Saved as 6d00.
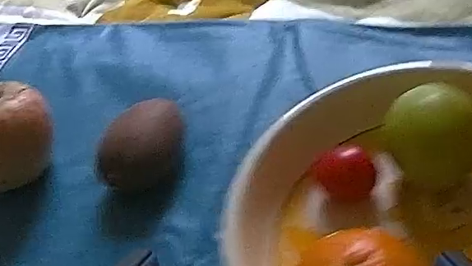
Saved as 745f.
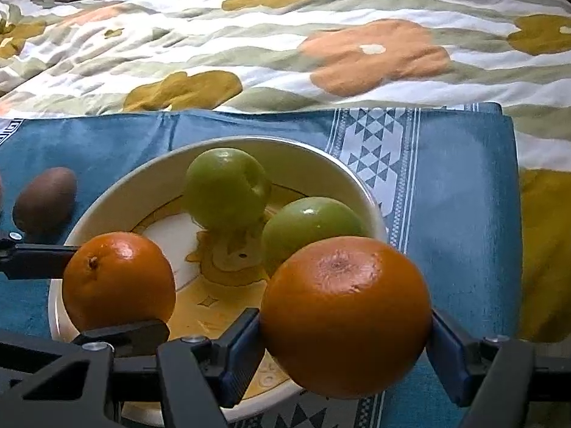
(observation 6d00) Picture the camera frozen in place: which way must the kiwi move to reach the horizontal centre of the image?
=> Right
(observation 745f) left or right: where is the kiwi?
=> Left
